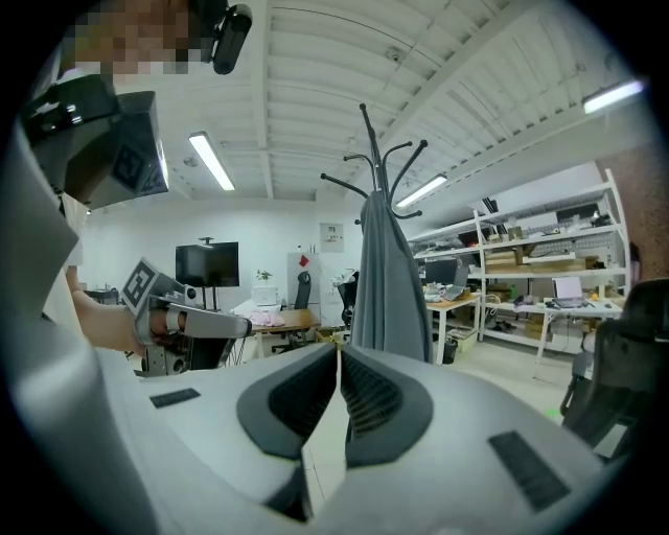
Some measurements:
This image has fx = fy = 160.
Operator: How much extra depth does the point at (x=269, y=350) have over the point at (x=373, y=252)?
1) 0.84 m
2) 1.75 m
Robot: 2)
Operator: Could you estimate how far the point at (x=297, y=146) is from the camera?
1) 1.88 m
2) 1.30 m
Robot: 1)
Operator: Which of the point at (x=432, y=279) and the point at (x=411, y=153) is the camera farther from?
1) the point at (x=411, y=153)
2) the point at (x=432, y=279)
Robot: 2)
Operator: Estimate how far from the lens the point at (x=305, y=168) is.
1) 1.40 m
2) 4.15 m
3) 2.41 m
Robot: 3)
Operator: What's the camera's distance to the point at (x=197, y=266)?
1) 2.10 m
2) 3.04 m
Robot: 1)
